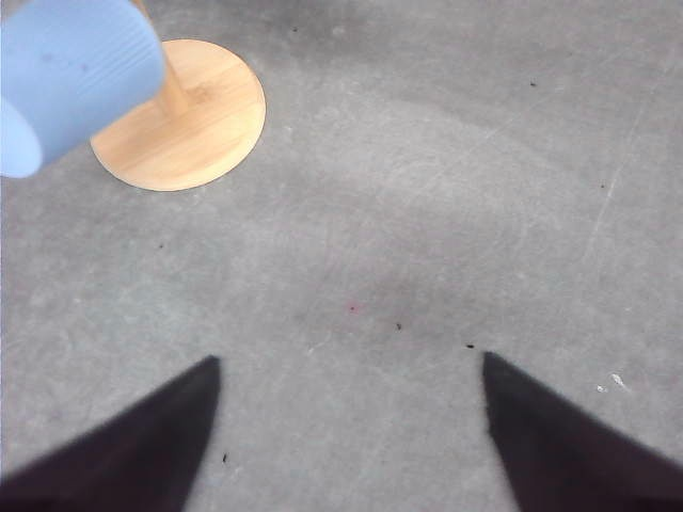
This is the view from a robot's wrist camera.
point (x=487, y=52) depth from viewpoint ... 44.9 cm.
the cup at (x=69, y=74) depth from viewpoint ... 25.1 cm.
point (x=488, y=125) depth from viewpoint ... 42.0 cm.
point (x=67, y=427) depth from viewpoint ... 33.4 cm.
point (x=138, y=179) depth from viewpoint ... 39.7 cm.
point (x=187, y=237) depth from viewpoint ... 38.4 cm.
